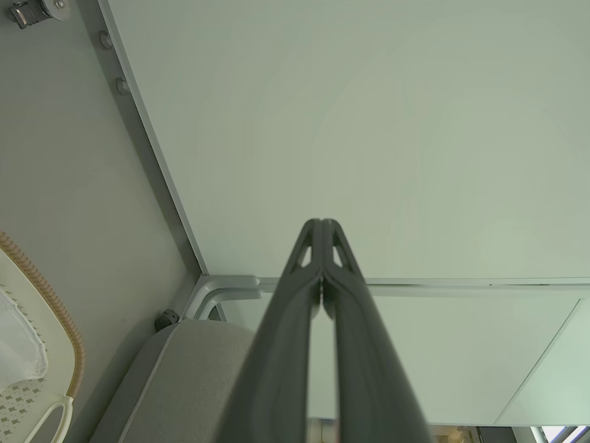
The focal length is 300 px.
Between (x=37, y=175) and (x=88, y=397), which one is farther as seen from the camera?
(x=88, y=397)

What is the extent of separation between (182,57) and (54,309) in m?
0.474

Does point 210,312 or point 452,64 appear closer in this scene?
point 452,64

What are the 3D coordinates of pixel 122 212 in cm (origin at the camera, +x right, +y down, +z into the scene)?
(-39.2, -2.1, 70.0)

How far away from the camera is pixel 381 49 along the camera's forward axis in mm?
515

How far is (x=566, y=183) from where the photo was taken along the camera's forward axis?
60.3 cm

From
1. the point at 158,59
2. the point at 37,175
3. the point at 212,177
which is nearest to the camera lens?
the point at 37,175

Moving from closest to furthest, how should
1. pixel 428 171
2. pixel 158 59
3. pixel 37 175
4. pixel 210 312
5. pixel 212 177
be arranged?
pixel 37 175 < pixel 158 59 < pixel 428 171 < pixel 212 177 < pixel 210 312

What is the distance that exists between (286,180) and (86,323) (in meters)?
0.504

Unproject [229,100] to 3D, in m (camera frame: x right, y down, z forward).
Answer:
(-0.133, -0.249, 0.614)

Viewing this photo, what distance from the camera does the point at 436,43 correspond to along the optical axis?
0.492 meters

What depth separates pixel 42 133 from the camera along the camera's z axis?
0.506 metres

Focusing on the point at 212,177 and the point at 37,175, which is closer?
the point at 37,175

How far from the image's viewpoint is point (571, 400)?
1154 millimetres

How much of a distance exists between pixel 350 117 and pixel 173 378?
2.080ft

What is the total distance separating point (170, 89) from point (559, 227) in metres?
0.943

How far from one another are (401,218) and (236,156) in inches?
16.72

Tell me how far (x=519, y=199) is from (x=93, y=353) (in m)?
0.972

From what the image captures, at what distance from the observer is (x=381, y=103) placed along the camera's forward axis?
0.572 metres

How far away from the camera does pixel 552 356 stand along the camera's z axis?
0.976 metres

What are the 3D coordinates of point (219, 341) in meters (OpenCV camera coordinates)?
(-0.166, 0.265, 0.679)

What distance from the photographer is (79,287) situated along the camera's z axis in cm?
58.8

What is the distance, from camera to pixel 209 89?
60.5cm
